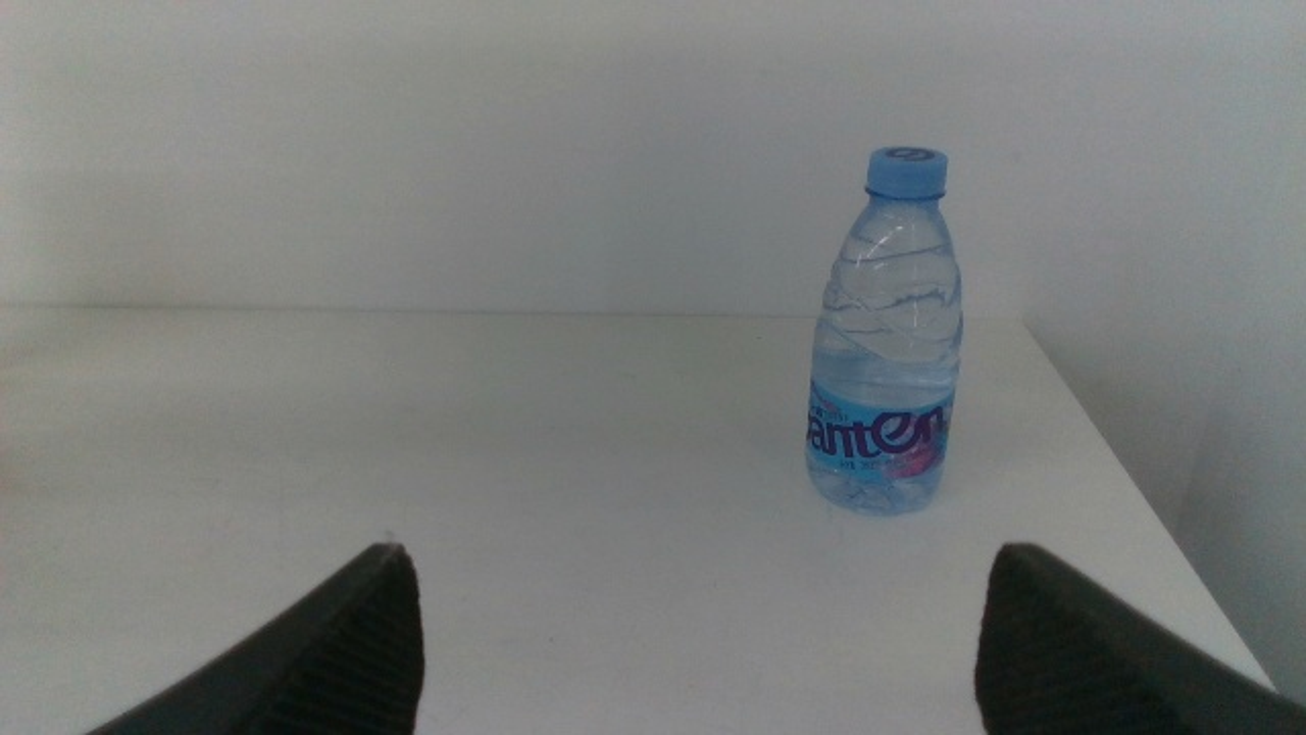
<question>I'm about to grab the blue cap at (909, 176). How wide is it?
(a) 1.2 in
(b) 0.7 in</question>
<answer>a</answer>
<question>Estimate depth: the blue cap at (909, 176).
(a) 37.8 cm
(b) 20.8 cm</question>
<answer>a</answer>
